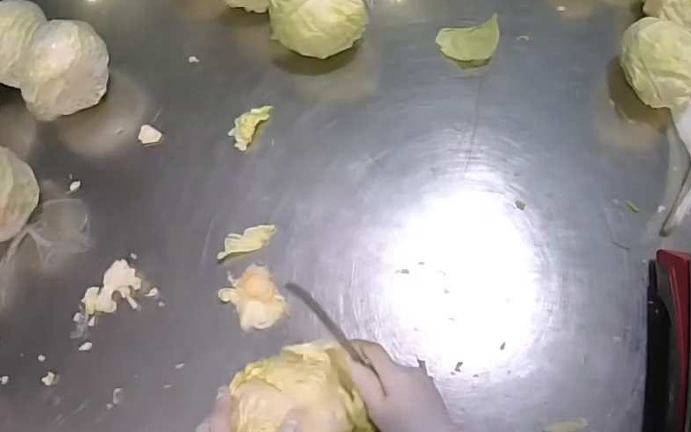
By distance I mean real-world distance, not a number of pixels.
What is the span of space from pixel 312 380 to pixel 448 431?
5.03 inches

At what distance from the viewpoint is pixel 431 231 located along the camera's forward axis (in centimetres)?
60.9

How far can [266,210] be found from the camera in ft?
2.08

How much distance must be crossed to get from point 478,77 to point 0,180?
626mm

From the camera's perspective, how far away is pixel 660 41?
1.828 ft

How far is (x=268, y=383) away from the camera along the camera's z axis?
0.46 m

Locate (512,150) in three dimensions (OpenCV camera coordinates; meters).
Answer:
(0.208, -0.082, 0.643)

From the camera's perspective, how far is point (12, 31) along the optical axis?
64.2 cm

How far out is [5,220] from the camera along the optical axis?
0.57 meters

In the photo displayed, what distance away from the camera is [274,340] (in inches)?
22.89

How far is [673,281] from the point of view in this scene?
50.6 cm

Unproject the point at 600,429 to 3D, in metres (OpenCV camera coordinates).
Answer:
(0.288, 0.232, 0.517)

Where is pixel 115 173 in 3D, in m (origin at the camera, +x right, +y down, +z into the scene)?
(-0.302, -0.059, 0.666)

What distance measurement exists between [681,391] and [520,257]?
24.0 centimetres

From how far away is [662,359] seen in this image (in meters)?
0.53

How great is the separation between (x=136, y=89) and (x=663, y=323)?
76.1 cm

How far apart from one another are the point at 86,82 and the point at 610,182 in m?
0.69

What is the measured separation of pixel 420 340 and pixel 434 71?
0.35 metres
